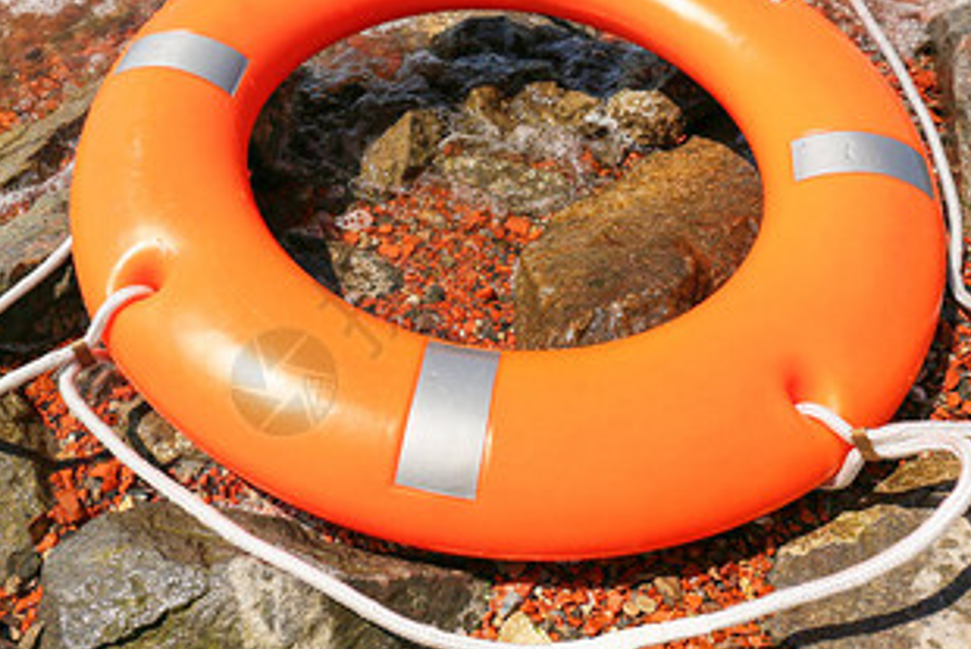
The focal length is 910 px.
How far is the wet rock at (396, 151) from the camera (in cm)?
292.8
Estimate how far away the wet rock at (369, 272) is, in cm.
261.9
